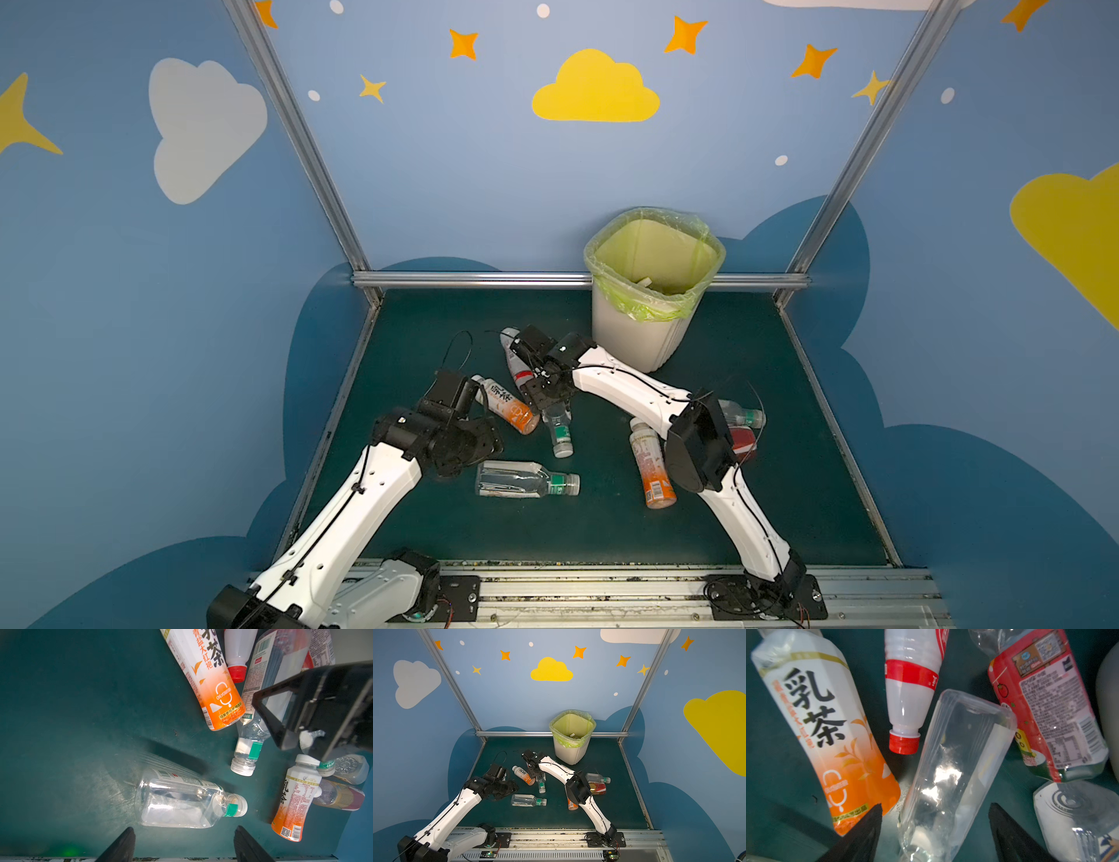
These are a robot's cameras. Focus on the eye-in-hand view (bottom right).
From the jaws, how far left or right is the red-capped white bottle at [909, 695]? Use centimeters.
Left 1.9 centimeters.
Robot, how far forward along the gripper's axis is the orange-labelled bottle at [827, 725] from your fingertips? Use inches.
~1.3 inches.
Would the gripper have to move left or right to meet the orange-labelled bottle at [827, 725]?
Left.
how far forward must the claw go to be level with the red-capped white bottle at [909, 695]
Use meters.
~0.052 meters.
